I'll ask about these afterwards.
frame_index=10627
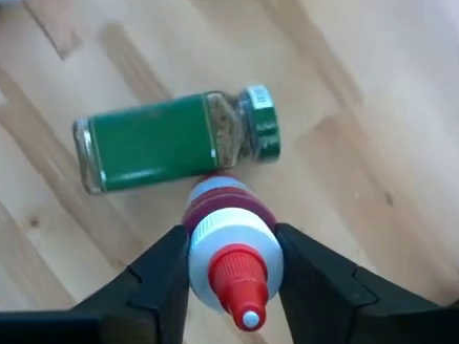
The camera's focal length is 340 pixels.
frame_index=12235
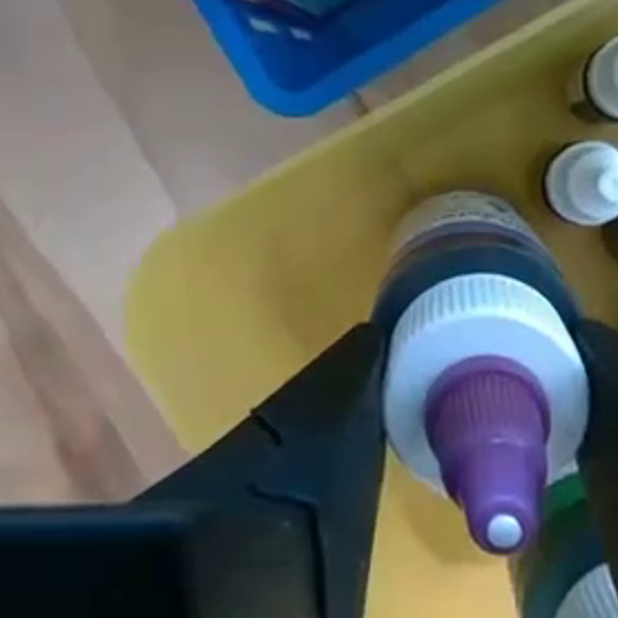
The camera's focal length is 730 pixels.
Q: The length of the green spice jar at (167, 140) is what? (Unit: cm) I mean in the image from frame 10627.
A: Approximately 10.5 centimeters.
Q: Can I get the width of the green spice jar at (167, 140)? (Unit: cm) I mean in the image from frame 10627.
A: Approximately 4.0 centimeters.
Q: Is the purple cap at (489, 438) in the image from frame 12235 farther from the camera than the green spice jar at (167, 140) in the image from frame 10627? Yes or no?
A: No.
